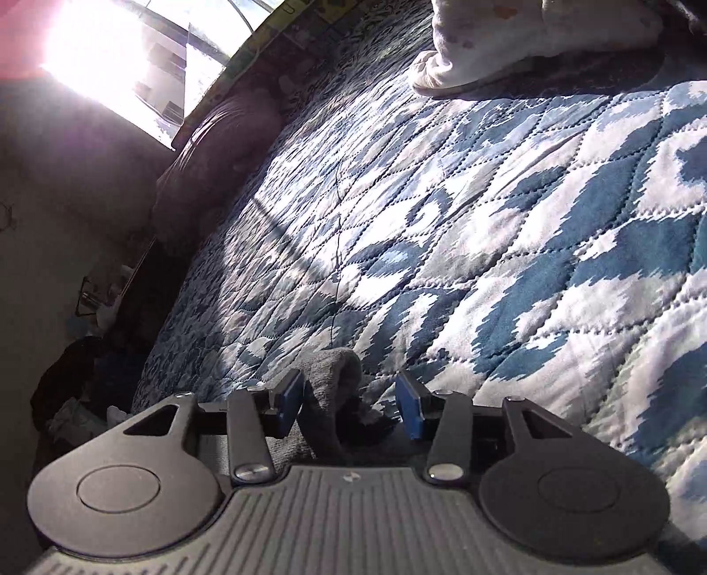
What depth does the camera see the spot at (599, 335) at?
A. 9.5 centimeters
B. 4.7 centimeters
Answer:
A
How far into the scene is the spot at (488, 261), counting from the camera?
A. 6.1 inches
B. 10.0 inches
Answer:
A
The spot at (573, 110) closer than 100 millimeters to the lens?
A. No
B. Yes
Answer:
A
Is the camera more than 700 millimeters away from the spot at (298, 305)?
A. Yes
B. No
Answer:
B
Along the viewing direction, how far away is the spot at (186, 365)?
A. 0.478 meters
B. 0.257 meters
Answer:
A
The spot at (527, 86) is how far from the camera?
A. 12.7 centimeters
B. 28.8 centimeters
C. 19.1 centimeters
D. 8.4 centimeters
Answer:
C
